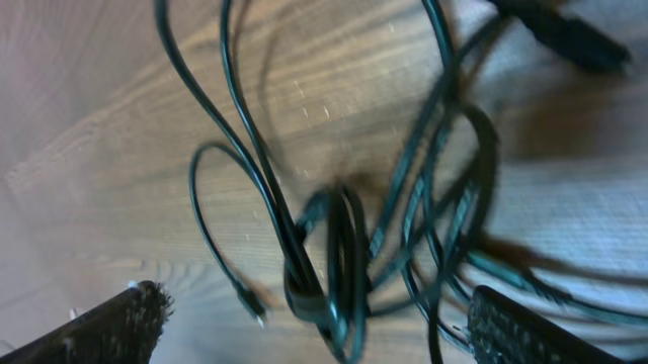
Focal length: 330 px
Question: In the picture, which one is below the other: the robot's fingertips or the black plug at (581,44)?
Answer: The robot's fingertips appear below the black plug at (581,44) in the picture.

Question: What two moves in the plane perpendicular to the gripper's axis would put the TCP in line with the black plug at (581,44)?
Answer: You'd move 8.1 centimeters to the right and 6.7 centimeters up.

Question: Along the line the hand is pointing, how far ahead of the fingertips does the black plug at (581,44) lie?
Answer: Still 3.9 centimeters.

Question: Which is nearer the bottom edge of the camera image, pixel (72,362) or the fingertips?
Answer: Pixel (72,362) is closer to the bottom edge than the fingertips.

